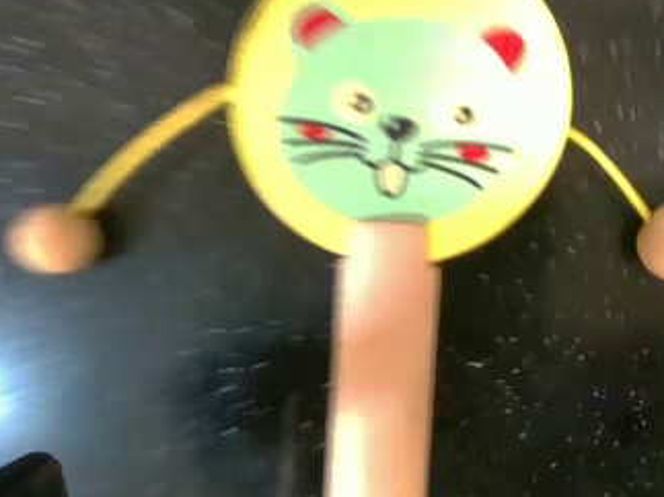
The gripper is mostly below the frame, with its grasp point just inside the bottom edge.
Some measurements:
Moving straight along its axis, the tool tip reaches the level of the rattle drum at (401, 87) after 18 millimetres.
Aiming the tool tip at the rattle drum at (401, 87) without moving forward requires 1 millimetre to the right and 52 millimetres up.
